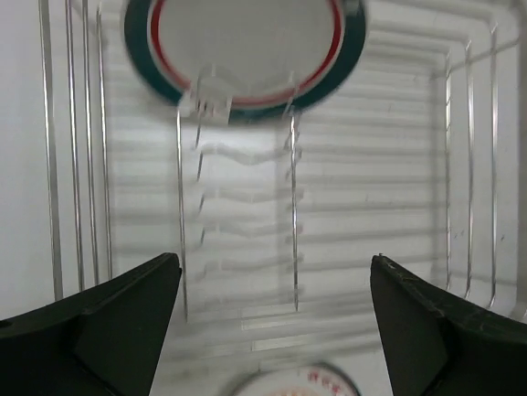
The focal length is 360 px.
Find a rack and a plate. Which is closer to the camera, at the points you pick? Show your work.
Rack: at (408, 166), depth ≈ 42.6 cm
Plate: at (268, 55), depth ≈ 30.9 cm
Comparison: 30.9 < 42.6
Answer: plate
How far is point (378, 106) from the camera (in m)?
0.410
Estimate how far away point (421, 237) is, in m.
0.435
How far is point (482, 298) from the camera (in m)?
0.469
